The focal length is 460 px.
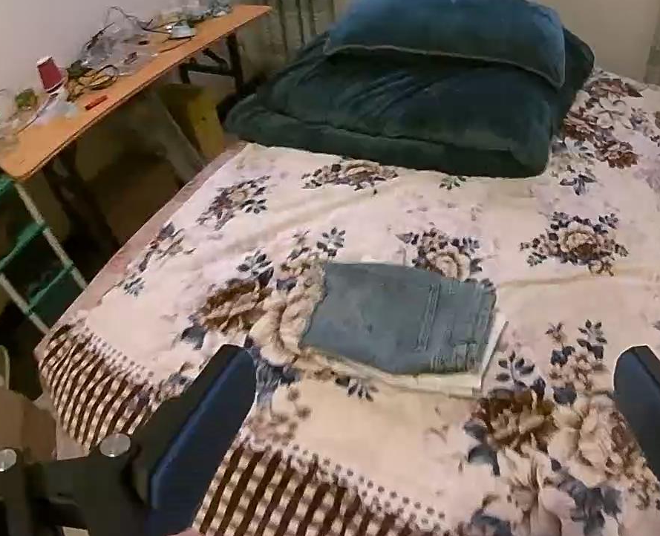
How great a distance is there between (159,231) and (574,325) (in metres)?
0.950

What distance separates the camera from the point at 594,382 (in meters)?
0.654

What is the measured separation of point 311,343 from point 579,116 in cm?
100.5

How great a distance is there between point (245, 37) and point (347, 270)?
190.5cm

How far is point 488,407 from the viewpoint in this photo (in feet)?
2.191

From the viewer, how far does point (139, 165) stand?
1751 millimetres

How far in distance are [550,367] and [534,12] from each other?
0.970 meters

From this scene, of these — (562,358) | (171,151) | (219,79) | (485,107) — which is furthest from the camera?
(219,79)

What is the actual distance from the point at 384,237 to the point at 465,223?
0.579 feet

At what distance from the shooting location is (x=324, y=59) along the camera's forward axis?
1.173m

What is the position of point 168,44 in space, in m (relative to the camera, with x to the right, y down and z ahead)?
(-0.601, -0.743, 1.393)

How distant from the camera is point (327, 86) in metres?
1.147

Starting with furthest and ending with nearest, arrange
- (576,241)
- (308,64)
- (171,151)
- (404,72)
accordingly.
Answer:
(171,151) > (308,64) > (404,72) > (576,241)

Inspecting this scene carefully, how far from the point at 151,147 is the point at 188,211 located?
0.747m

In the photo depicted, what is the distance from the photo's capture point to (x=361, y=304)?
2.499ft

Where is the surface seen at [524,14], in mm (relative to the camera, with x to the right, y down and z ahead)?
(505, -691, 1021)

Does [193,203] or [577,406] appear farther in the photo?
[193,203]

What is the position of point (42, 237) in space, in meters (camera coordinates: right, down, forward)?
(-0.942, -0.066, 1.265)

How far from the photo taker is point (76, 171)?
49.28 inches

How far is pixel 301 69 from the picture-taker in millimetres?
1201

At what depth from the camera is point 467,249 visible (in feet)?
2.911

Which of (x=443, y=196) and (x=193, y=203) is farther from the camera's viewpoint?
(x=193, y=203)

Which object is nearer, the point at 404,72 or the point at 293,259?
the point at 293,259
